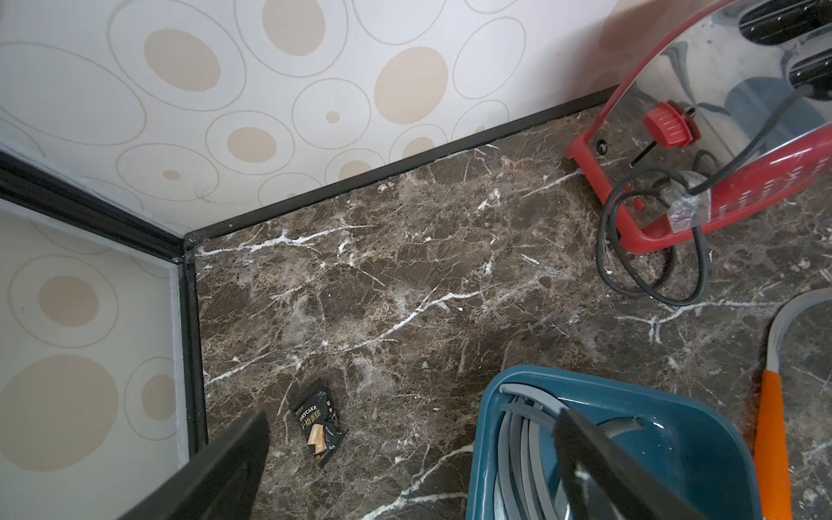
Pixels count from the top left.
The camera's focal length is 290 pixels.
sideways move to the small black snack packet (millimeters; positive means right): -119
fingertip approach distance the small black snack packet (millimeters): 173
